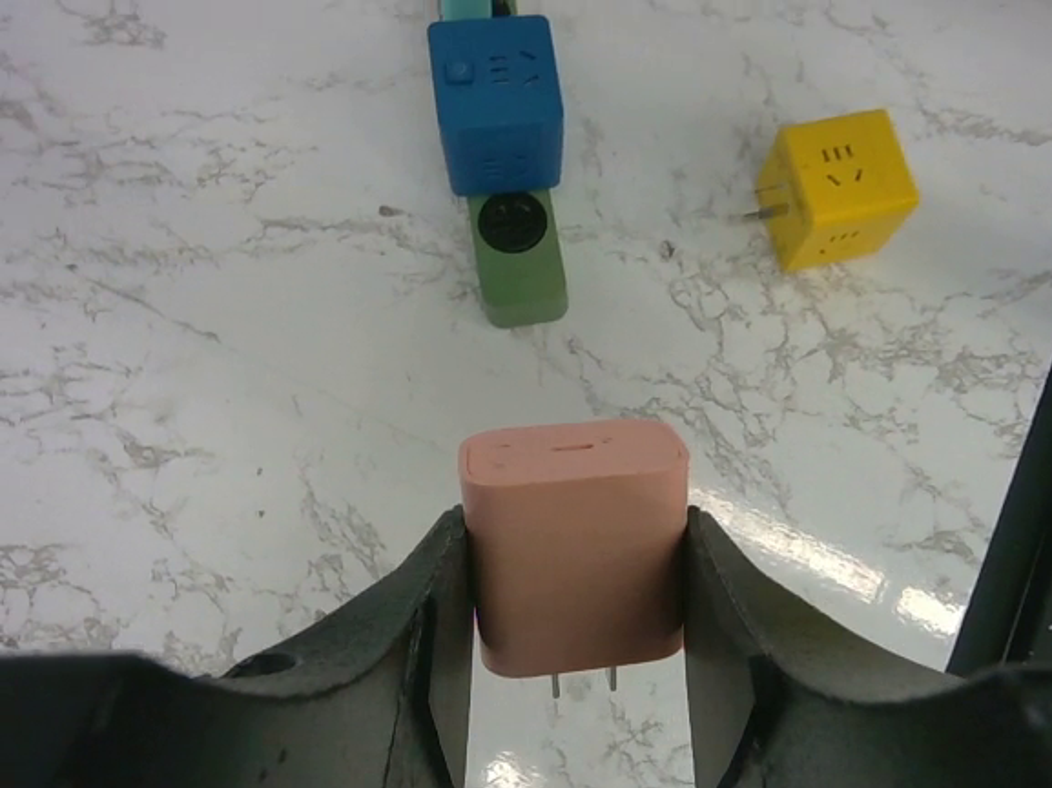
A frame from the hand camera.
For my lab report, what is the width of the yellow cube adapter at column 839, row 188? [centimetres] 8.1 centimetres
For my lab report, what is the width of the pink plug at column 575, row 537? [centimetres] 3.8 centimetres
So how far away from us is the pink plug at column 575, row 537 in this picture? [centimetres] 12.6 centimetres
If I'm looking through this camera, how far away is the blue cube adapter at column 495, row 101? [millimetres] 330 millimetres
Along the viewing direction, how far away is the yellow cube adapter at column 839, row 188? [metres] 0.360 metres
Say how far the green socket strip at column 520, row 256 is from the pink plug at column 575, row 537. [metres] 0.280 metres
